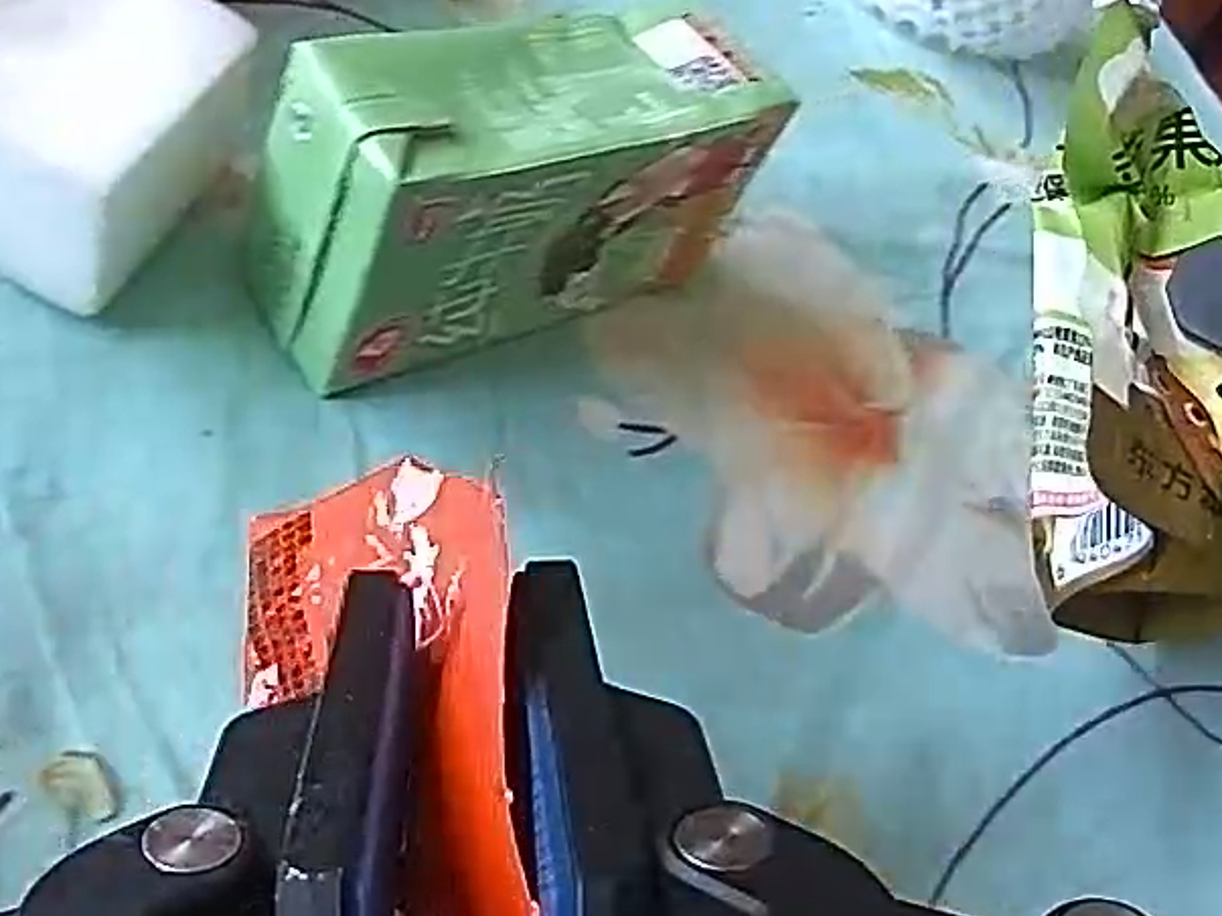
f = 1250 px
- camera depth of the green carton seen at (509, 203): 7.1 inches
- orange wrapper (x, y): (459, 740)
